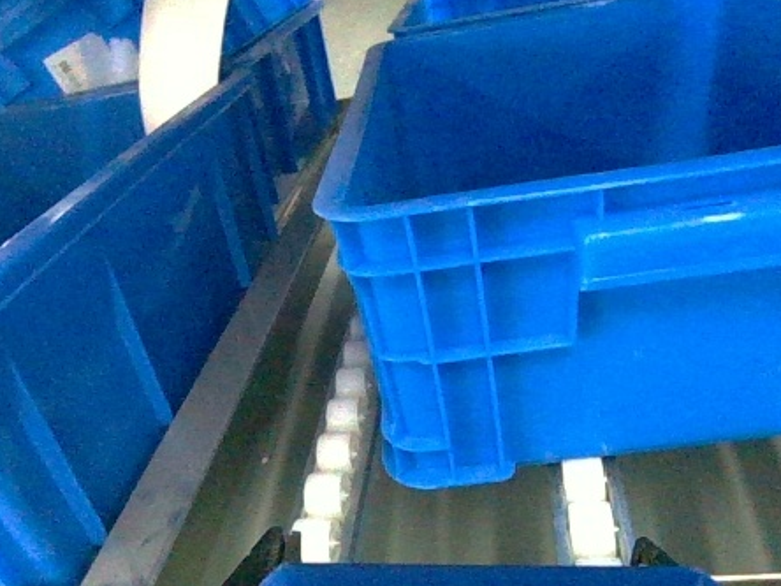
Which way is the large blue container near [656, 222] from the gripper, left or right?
Right.
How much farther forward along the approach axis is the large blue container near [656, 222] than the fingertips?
199mm.
